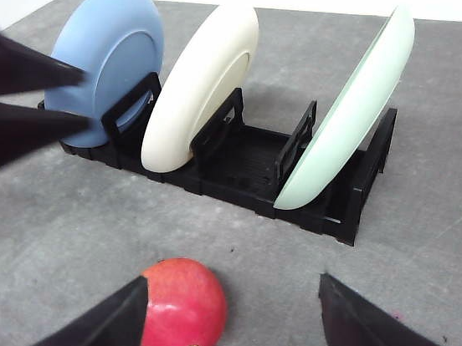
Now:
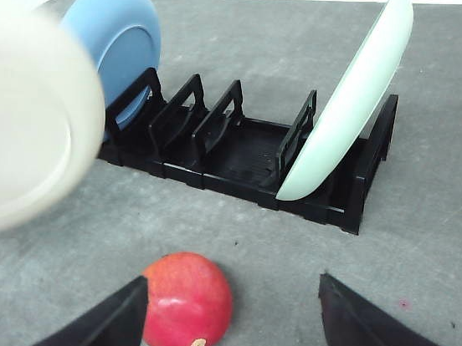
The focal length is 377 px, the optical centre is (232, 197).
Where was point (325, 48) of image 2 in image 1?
[326, 60]
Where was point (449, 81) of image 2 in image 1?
[447, 96]
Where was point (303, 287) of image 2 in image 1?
[297, 297]
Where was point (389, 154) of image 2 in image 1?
[386, 167]
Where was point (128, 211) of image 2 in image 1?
[125, 215]
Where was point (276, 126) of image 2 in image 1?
[276, 135]
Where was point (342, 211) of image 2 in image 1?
[339, 221]
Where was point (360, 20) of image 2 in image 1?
[361, 33]
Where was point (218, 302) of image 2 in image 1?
[213, 309]
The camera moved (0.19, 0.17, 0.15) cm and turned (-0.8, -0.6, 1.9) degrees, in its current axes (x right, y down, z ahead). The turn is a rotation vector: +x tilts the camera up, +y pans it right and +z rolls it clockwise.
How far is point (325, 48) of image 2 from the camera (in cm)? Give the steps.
Match in image 1: (326, 60)
Lens distortion: small
Without the rotation = (326, 60) rotated by (0.8, 0.6, -1.9) degrees = (326, 51)
Disparity in y = 51 - 48 = 3 px, too small to triangulate
Estimated depth: about 58.2 cm
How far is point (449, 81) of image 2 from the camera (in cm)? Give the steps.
Match in image 1: (447, 96)
Lens distortion: small
Without the rotation = (447, 96) rotated by (0.8, 0.6, -1.9) degrees = (450, 82)
Disparity in x = 450 - 449 = 1 px, too small to triangulate
Estimated depth: about 48.1 cm
